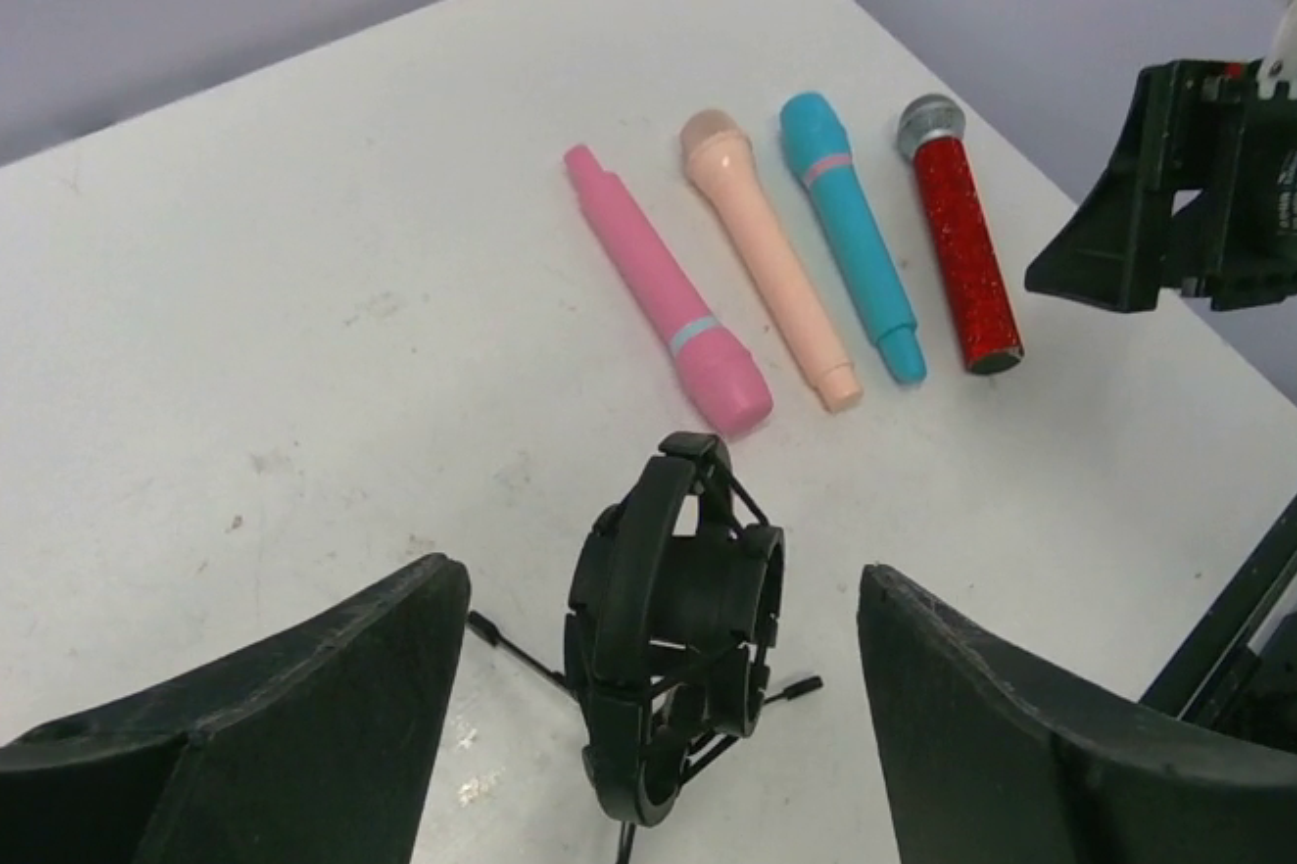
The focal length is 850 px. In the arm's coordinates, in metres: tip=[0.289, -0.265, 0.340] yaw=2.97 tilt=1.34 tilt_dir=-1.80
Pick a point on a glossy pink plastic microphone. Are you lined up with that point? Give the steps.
Glossy pink plastic microphone: at (729, 392)
Where the gripper would land if lowered straight down: (640, 606)
Gap right in the image: about 0.093 m
Gap up in the image: about 0.221 m
Image right, in the arm's axes = (cos(yaw), sin(yaw)) = (cos(2.97), sin(2.97)) = (-0.985, 0.171)
Image up, in the arm's axes = (-sin(yaw), cos(yaw)) = (-0.171, -0.985)
Move = gap right * image right + gap up * image up = 0.093 * (-0.985, 0.171) + 0.221 * (-0.171, -0.985) = (-0.129, -0.202) m
Target = tip + move = (0.289, -0.265) + (-0.129, -0.202) = (0.160, -0.467) m
Distance to move = sqrt((-0.129)^2 + (-0.202)^2) = 0.240 m
Lined up (within 0.02 m)? 0.240 >= 0.02, so no
